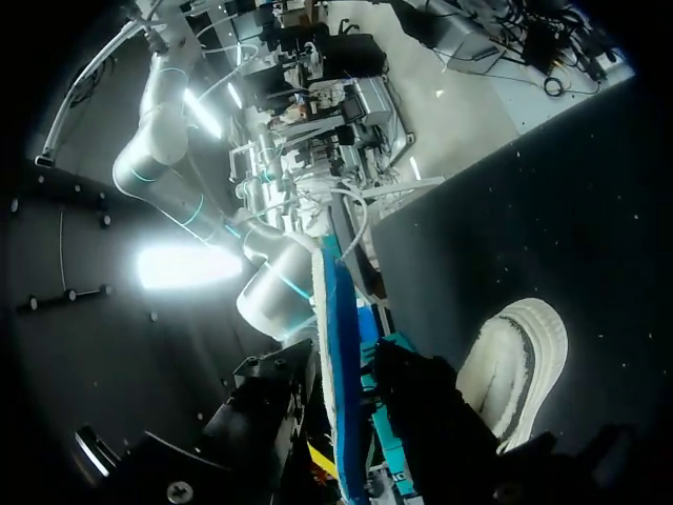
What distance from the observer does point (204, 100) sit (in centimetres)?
275.7

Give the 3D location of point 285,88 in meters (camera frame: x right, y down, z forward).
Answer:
(-0.535, -1.542, 1.519)

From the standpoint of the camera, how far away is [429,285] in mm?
354

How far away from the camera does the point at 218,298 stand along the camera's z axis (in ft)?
10.410

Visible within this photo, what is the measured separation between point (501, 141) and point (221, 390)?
12.153 ft

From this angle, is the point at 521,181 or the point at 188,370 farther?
the point at 188,370

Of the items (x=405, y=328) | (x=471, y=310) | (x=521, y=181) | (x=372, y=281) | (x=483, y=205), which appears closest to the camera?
(x=521, y=181)

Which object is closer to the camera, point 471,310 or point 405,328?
point 471,310

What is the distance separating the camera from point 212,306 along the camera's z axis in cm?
296.5

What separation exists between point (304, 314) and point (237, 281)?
411.9 cm

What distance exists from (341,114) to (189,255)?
2102 millimetres

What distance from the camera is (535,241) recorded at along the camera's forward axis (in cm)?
11.9

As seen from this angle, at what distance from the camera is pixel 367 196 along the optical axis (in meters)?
1.241

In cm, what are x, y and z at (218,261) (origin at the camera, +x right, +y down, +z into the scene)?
(-170.2, 2.6, 265.0)

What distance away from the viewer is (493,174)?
0.144m

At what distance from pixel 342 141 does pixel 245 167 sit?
997 mm

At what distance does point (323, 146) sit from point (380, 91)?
1.905 m

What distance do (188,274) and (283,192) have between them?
1.355 meters

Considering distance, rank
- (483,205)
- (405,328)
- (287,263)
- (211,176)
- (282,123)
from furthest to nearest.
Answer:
(211,176), (282,123), (405,328), (287,263), (483,205)

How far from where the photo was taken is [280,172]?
5.377 feet

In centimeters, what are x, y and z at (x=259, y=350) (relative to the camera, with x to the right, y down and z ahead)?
(-176.0, 188.2, 407.1)

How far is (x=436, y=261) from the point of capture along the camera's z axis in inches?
11.97

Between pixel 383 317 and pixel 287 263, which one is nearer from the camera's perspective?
pixel 287 263
